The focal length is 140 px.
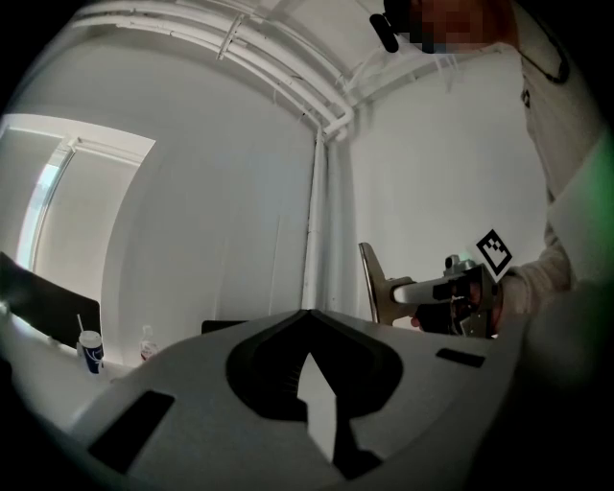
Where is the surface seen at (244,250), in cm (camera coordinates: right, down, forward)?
(-34.2, 3.8, 73.5)

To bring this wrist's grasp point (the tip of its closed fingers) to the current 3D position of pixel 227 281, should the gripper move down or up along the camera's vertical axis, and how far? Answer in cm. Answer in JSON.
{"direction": "down", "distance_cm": 13.5}

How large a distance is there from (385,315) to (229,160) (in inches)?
38.98

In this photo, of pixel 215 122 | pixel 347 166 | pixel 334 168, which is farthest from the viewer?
pixel 347 166

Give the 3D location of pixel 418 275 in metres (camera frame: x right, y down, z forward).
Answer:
(0.793, 0.231, 0.880)

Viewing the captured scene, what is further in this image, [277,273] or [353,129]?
[353,129]

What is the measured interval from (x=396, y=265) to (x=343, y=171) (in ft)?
3.705

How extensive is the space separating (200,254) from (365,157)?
1.780 m

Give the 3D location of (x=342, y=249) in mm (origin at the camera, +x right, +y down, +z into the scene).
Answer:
(298, 53, 1223)

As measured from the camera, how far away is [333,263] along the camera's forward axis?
1.088 meters

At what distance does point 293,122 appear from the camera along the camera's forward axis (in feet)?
3.856

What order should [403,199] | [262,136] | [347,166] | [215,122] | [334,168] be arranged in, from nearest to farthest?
[215,122]
[262,136]
[403,199]
[334,168]
[347,166]

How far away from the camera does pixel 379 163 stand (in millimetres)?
1306

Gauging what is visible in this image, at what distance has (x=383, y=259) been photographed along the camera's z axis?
3.595 feet

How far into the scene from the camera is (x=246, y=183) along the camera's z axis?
788 millimetres

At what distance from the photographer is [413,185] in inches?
40.29

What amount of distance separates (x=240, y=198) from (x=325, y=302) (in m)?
0.882

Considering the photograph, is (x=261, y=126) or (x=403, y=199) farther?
(x=403, y=199)

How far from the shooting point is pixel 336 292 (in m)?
1.023

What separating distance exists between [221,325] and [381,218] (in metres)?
1.337

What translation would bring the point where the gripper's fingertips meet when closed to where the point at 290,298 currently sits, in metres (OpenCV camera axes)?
(-0.123, 0.299, 0.776)

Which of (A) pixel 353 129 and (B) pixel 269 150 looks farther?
(A) pixel 353 129

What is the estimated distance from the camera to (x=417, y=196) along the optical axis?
3.249ft

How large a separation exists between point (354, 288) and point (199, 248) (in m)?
1.124

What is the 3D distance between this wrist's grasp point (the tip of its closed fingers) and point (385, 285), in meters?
0.126

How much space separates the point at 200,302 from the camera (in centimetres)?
54.6

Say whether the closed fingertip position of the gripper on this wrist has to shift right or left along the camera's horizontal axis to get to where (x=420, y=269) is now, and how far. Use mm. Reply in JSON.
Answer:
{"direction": "right", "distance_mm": 799}
